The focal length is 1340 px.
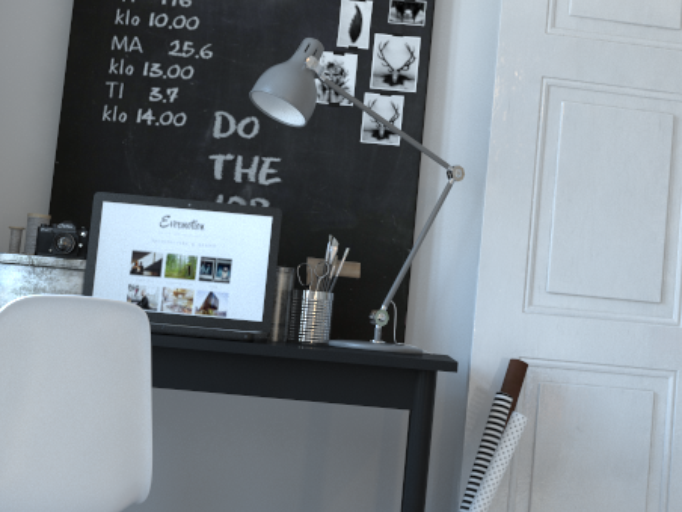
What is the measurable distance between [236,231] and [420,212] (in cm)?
59

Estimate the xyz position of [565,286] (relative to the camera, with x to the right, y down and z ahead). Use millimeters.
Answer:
(569, 77, 3375)

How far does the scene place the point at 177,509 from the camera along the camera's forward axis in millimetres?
3534

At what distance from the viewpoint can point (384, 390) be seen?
280cm

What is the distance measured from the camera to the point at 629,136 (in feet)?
11.2

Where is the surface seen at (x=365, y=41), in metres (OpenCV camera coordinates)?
(0.07, -0.57, 3.52)

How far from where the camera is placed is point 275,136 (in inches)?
138

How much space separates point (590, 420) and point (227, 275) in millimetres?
991

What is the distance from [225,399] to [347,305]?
1.33 ft

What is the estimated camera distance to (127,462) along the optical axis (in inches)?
94.5

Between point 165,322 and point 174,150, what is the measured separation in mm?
557

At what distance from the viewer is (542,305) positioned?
338 centimetres

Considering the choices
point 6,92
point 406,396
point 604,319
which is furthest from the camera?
point 6,92

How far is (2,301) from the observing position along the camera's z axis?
3211 mm

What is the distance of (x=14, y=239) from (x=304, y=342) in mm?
759

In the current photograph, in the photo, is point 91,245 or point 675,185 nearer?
point 91,245

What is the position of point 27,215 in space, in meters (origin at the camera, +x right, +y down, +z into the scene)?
(-0.76, -0.10, 3.33)

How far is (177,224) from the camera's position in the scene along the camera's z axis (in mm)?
3185

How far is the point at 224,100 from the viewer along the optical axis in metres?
3.53

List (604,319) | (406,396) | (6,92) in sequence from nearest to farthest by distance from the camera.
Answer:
(406,396), (604,319), (6,92)

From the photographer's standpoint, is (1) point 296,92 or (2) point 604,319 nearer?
(1) point 296,92

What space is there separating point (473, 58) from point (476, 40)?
50 millimetres

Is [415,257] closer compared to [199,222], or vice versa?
[199,222]
